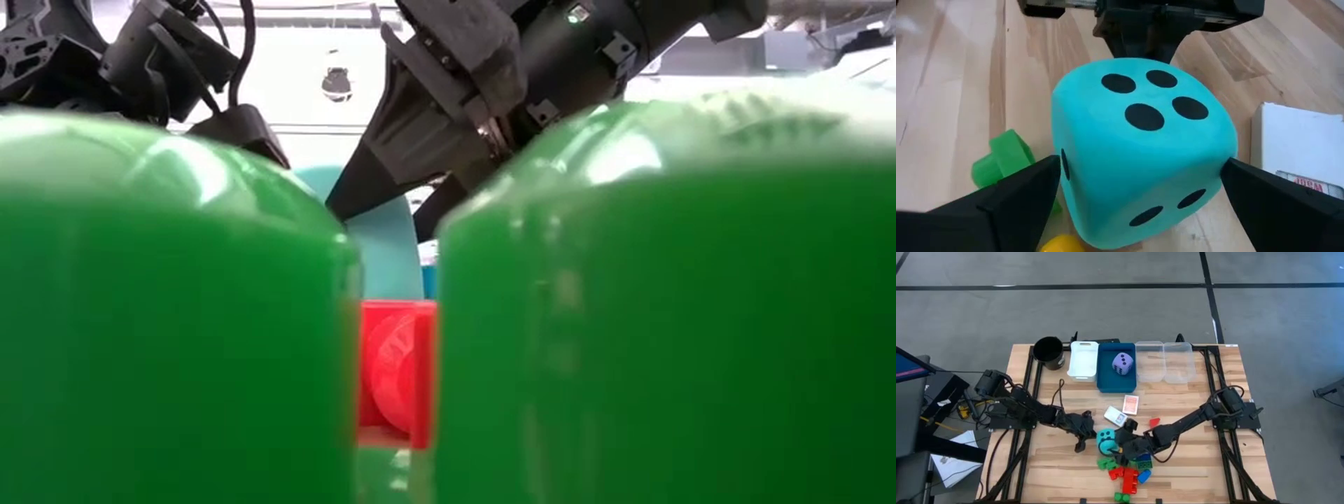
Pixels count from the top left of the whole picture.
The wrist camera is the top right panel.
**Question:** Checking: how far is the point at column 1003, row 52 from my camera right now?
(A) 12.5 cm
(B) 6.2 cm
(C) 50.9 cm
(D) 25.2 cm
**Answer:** D

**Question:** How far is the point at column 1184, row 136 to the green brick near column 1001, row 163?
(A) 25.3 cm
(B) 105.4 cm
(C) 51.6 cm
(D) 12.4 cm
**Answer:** D

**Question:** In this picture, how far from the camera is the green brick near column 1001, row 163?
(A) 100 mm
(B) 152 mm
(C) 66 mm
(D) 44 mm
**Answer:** B

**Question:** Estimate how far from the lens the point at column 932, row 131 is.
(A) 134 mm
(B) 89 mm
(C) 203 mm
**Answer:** C

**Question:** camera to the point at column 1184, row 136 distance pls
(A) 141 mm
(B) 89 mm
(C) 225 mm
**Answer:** B

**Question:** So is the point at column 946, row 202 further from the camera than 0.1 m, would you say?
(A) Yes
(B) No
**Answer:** A

